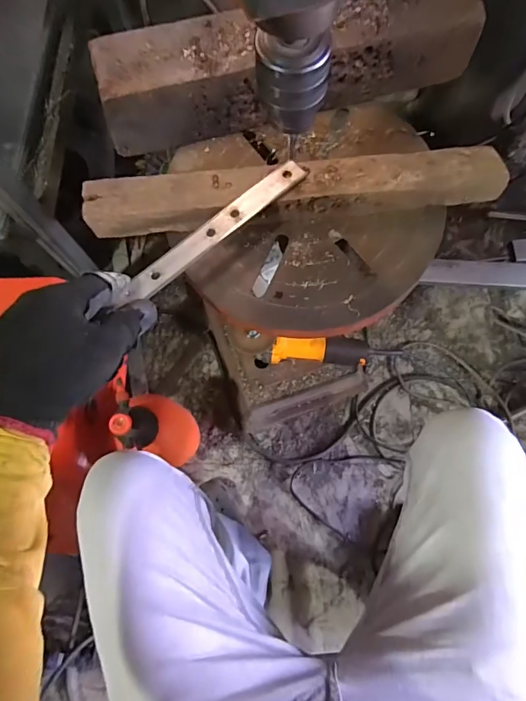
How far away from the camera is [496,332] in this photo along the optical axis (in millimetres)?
1073

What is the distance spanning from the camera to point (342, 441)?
1.017 meters

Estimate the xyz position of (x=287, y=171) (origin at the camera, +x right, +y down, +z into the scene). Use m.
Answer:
(0.025, -0.184, 0.463)

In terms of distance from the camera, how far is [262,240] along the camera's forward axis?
0.491 meters

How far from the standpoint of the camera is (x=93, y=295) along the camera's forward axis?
0.387 m

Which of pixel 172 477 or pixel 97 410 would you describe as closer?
pixel 172 477

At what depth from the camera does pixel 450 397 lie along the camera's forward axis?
1.033 m

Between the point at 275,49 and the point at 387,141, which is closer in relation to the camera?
the point at 275,49

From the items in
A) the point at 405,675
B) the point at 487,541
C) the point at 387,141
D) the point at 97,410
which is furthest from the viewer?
the point at 97,410

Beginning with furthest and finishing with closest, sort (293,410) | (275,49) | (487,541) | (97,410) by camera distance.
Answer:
(293,410), (97,410), (487,541), (275,49)

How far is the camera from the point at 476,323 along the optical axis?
3.534 ft

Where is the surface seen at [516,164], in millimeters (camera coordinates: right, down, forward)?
(692, -508, 1206)

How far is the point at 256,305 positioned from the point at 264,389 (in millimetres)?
504

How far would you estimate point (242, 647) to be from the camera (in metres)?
0.455

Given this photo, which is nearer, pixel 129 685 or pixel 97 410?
pixel 129 685

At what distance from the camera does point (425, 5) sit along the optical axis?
1.536ft

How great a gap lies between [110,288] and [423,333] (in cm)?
86.2

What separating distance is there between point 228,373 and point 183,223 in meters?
0.570

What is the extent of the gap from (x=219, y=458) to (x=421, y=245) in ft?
2.306

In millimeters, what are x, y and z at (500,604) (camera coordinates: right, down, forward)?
(239, 257, 441)

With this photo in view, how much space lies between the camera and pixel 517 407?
99.8cm

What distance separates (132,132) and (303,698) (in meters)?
0.599

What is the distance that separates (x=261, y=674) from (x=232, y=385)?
2.156 ft
